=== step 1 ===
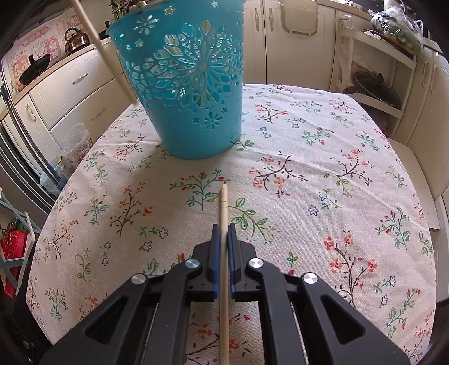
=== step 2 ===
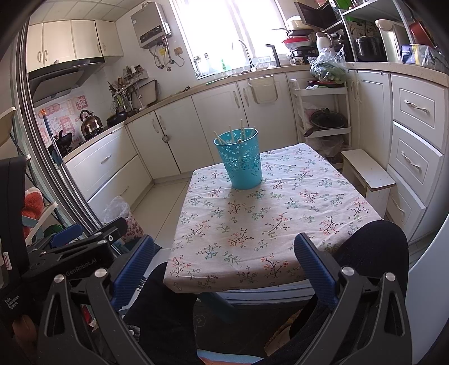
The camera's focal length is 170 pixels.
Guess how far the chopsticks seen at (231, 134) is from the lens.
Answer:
520 millimetres
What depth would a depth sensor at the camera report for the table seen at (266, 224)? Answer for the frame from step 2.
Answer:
383 millimetres
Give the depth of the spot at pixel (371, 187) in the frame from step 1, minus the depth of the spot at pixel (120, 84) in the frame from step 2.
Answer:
-1383 millimetres
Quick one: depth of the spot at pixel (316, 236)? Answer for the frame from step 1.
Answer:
116 millimetres
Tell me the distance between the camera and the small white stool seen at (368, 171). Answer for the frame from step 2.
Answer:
625 millimetres
